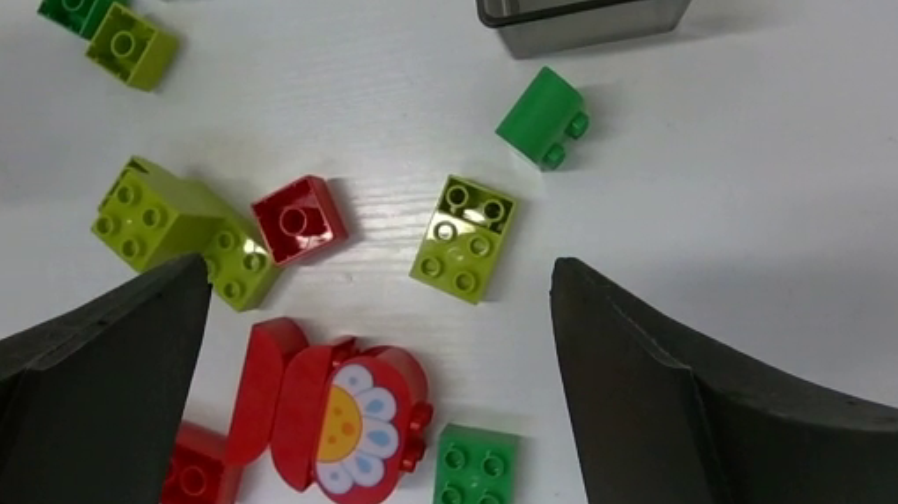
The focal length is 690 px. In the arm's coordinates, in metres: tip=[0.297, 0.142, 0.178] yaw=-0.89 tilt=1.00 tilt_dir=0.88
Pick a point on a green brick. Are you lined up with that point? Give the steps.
Green brick: pixel (471, 221)
Spot straight below the gripper: (492, 264)
Gap right in the image ≈ -0.010 m
Gap up in the image ≈ 0.018 m
Image right, in the arm's axes = (cos(yaw), sin(yaw)) = (cos(-0.89), sin(-0.89)) = (0.629, -0.777)
Image up, in the arm's axes = (-sin(yaw), cos(yaw)) = (0.777, 0.629)
Move = gap right × image right + gap up × image up = -0.010 × (0.629, -0.777) + 0.018 × (0.777, 0.629) = (0.008, 0.019) m
New position = tip + move = (0.297, 0.142) + (0.008, 0.019) = (0.305, 0.161) m
Distance to move = √(0.008² + 0.019²) = 0.021 m
Lined up (within 0.02 m)? 0.021 ≥ 0.02, so no
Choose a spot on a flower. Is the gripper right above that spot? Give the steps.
Flower: pixel (358, 432)
Spot straight below the gripper: (492, 264)
Gap right in the image ≈ -0.055 m
Gap up in the image ≈ -0.069 m
Image right, in the arm's axes = (cos(yaw), sin(yaw)) = (cos(-0.89), sin(-0.89)) = (0.629, -0.777)
Image up, in the arm's axes = (-sin(yaw), cos(yaw)) = (0.777, 0.629)
Move = gap right × image right + gap up × image up = -0.055 × (0.629, -0.777) + (-0.069) × (0.777, 0.629) = (-0.088, -0.001) m
New position = tip + move = (0.297, 0.142) + (-0.088, -0.001) = (0.209, 0.141) m
Distance to move = √((-0.088)² + (-0.001)²) = 0.088 m
Lined up (within 0.02 m)? 0.088 ≥ 0.02, so no
